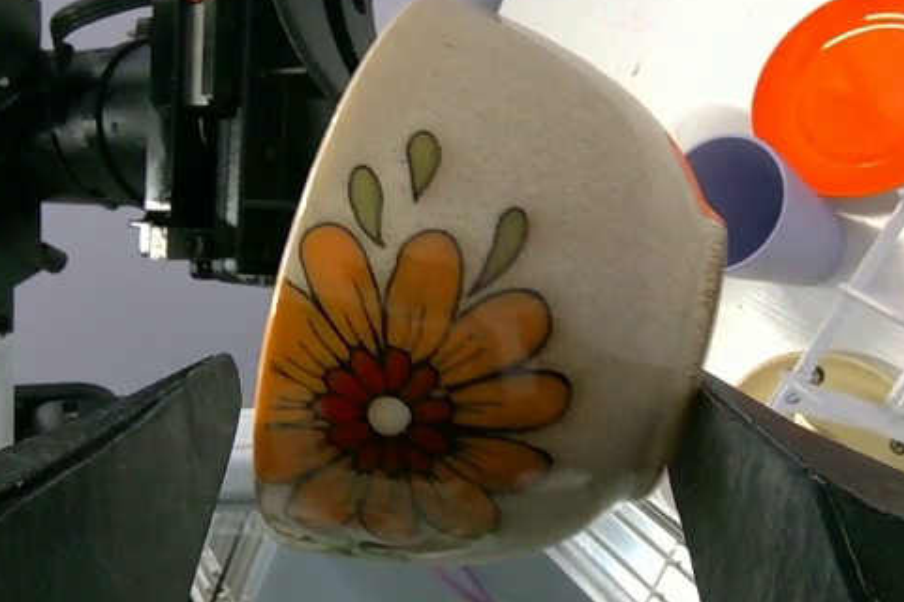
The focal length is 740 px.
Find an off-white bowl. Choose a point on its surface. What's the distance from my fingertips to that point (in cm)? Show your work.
Where the fingertips would meet: at (444, 376), depth ≈ 14.9 cm
Off-white bowl: at (487, 333), depth ≈ 11.0 cm
Ahead = object depth - fingertip depth = 11.0 - 14.9 = -3.9 cm
Right of the fingertips ≈ 0.8 cm
Down from the fingertips ≈ -1.1 cm
Straight-line distance = √(ahead² + right² + down²) = √((-3.9)² + 0.8² + (-1.1)²) = 4.1 cm
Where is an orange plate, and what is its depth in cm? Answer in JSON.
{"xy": [859, 89], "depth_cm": 51.2}
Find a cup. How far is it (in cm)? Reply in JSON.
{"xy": [784, 232], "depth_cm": 42.5}
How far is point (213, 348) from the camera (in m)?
0.83
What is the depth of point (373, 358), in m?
0.11
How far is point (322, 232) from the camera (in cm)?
10.6
